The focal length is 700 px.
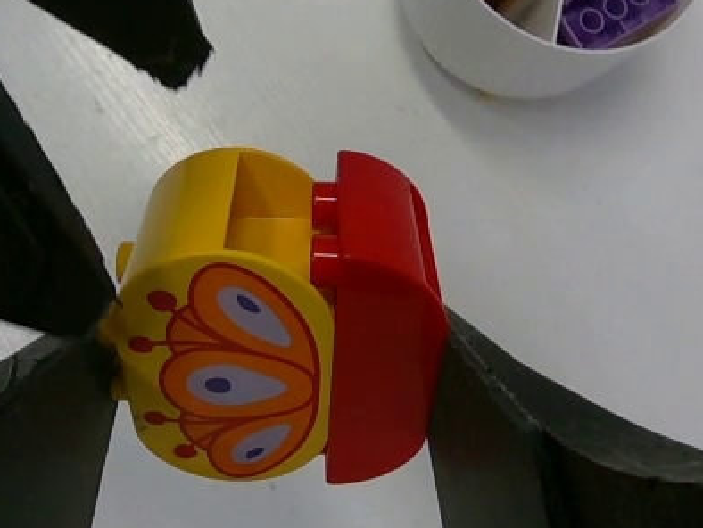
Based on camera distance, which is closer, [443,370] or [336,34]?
[443,370]

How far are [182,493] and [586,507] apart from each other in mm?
344

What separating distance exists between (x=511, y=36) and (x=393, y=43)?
10.0cm

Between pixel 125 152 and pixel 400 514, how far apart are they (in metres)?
0.254

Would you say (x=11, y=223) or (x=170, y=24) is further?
(x=170, y=24)

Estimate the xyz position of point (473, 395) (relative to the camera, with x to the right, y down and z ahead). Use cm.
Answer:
(1.8, 1.9, 10.4)

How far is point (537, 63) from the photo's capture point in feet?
1.176

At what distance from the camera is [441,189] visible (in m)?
0.421

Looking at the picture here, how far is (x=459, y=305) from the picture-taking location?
0.417m

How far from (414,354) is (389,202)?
0.089ft

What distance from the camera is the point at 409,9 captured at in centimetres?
39.8

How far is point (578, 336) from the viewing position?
1.409ft

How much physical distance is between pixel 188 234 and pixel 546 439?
63mm

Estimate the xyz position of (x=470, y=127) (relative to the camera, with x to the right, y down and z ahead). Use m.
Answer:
(0.071, -0.083, 0.430)

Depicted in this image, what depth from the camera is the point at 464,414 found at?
4.32 inches

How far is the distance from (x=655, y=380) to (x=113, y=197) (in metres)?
0.336

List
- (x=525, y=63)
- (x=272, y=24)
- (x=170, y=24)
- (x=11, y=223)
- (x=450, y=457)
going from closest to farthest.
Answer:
(x=11, y=223) → (x=450, y=457) → (x=170, y=24) → (x=525, y=63) → (x=272, y=24)

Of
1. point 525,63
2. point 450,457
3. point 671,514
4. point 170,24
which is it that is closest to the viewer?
point 671,514

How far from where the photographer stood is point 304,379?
4.94 inches

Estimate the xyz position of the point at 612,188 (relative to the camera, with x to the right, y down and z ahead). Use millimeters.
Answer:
(161, -47, 445)

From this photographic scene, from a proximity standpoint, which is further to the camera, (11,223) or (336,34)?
(336,34)

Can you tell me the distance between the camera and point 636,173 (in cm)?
44.9

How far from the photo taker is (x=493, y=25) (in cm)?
34.3
